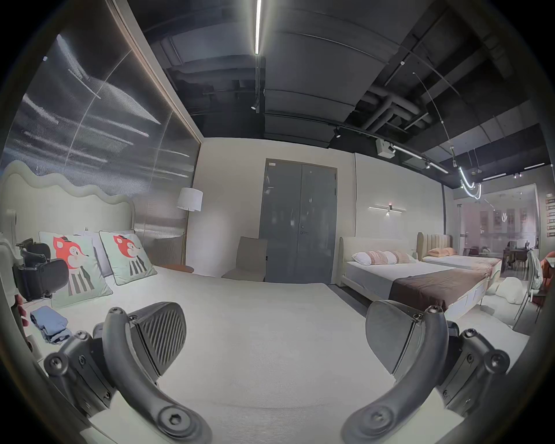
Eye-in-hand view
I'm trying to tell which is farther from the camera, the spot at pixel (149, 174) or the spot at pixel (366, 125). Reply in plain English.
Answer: The spot at pixel (366, 125) is the farther one.
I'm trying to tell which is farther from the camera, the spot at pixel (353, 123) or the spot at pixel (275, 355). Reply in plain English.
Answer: The spot at pixel (353, 123) is the farther one.
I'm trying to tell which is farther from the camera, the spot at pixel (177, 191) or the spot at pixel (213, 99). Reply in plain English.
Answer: The spot at pixel (213, 99) is the farther one.
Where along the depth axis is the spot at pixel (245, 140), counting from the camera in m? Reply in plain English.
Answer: 2.99 m, roughly.
